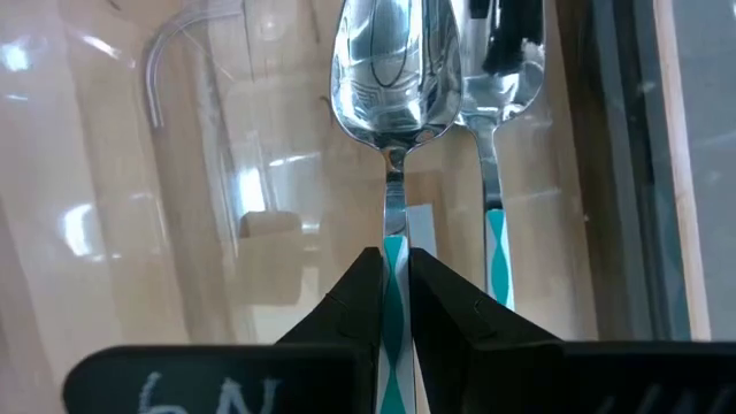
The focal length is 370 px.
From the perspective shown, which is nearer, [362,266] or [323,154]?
[362,266]

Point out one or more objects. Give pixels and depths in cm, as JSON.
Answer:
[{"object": "teal-handled metal spoon", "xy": [395, 69], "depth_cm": 10.4}]

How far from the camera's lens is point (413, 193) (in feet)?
0.469

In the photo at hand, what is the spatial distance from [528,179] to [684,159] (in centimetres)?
5.9

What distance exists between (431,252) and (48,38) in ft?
0.549

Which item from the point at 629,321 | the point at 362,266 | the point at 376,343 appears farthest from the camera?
the point at 629,321

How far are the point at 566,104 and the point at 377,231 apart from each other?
0.284 feet

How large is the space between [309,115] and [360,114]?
0.146 ft

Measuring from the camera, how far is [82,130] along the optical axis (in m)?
0.143

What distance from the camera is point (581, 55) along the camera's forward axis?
132 mm

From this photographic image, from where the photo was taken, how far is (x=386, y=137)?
0.104 meters

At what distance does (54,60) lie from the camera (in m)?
0.142

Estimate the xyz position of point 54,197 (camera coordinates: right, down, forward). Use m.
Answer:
(-0.121, -0.003, 0.144)

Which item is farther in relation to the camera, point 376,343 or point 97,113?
point 97,113

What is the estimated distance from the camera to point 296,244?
0.476 feet

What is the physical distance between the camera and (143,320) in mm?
146

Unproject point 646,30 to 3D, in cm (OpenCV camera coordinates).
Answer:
(9.6, -5.9, 12.7)

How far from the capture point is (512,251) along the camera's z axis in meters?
0.144
